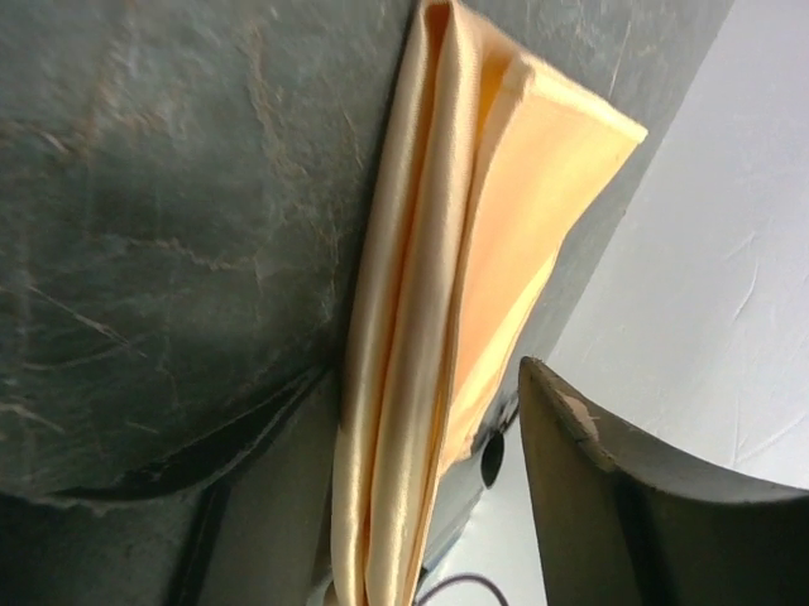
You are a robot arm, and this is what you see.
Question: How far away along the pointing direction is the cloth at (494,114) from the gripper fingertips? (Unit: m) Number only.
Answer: 0.032

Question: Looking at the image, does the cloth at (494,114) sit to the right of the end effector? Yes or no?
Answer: yes

